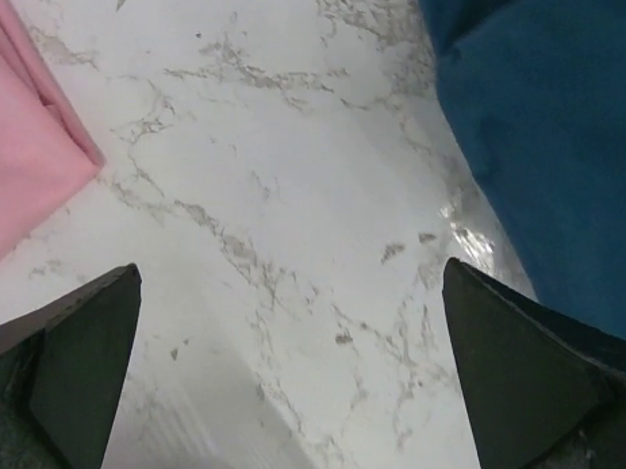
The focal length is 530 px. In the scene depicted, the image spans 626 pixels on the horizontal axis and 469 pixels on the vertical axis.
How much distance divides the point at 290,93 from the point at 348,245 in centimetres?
9.1

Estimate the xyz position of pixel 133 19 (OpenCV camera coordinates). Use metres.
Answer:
(-0.113, -0.135, 0.322)

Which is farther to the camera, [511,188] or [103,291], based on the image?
[511,188]

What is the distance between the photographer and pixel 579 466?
82mm

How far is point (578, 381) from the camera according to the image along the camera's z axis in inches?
3.19

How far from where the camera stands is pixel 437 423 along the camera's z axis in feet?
0.998

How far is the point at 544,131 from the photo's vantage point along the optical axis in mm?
209

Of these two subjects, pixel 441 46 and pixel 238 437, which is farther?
pixel 238 437

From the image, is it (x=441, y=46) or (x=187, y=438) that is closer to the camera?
(x=441, y=46)

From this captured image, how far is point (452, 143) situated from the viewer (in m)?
0.268

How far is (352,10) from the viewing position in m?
0.272

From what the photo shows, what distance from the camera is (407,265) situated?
0.954 feet

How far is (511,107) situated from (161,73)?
0.214m

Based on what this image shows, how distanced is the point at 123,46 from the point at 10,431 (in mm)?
299

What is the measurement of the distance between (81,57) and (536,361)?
345mm

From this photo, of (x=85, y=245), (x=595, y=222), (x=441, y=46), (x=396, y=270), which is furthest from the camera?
(x=85, y=245)

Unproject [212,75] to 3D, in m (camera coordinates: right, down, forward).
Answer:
(-0.060, -0.095, 0.310)

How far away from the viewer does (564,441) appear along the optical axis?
8.6 centimetres

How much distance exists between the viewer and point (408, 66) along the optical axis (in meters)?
0.268

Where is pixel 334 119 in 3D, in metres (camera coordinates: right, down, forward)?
(0.012, -0.063, 0.288)

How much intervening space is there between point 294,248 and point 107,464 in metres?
0.250

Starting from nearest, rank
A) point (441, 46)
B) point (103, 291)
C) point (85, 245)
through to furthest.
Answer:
point (103, 291), point (441, 46), point (85, 245)

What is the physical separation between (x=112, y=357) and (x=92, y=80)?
0.273 m
